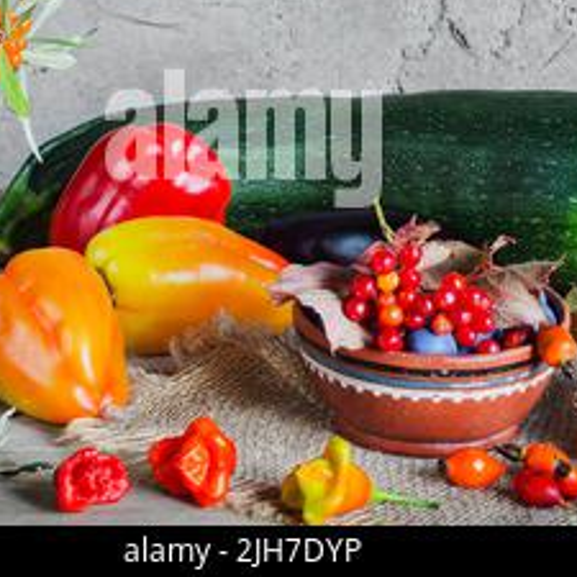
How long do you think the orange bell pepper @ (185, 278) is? 0.3 ft
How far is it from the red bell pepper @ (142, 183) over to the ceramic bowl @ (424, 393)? 1.0 ft
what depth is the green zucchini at 4.6 ft
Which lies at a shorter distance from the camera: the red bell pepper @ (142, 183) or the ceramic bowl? the ceramic bowl
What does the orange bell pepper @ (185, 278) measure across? 0.2 ft
